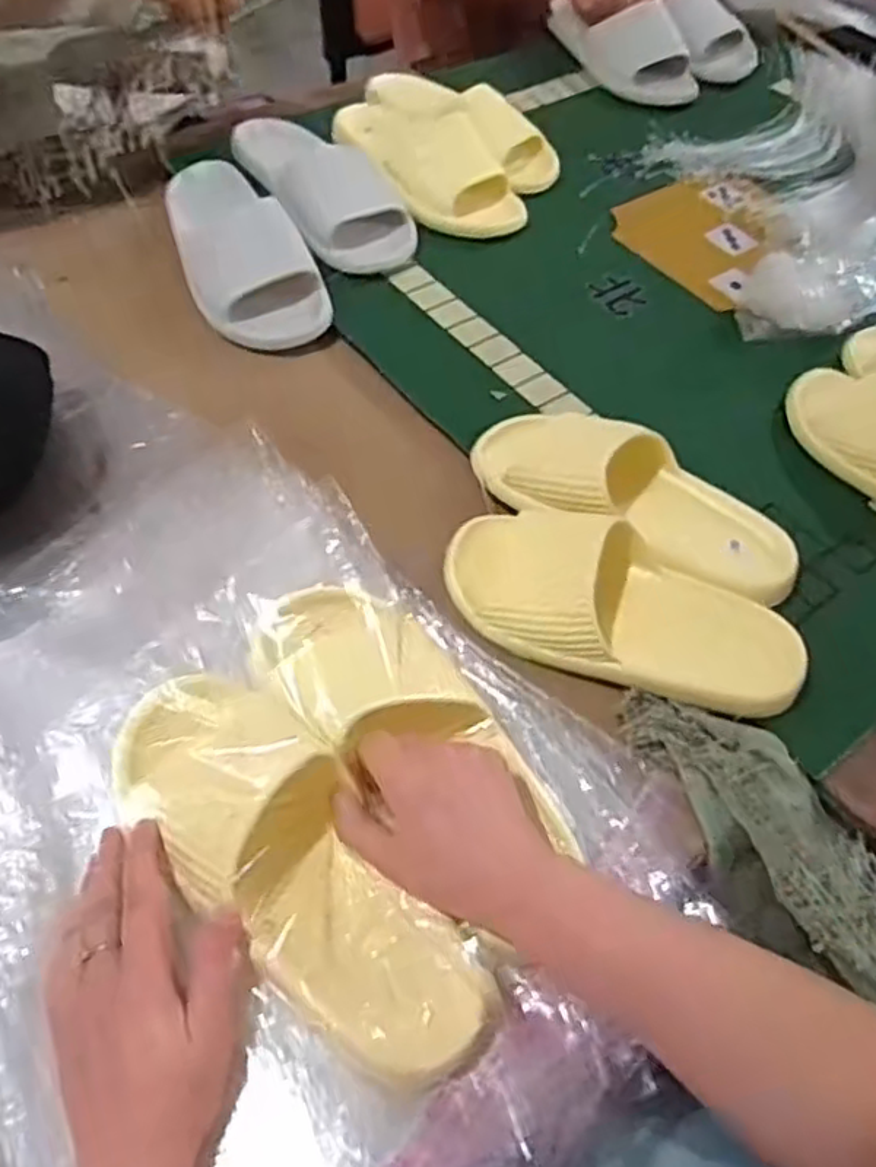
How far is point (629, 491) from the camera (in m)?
0.626
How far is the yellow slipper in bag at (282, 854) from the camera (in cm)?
46.4
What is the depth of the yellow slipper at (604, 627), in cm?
59.8
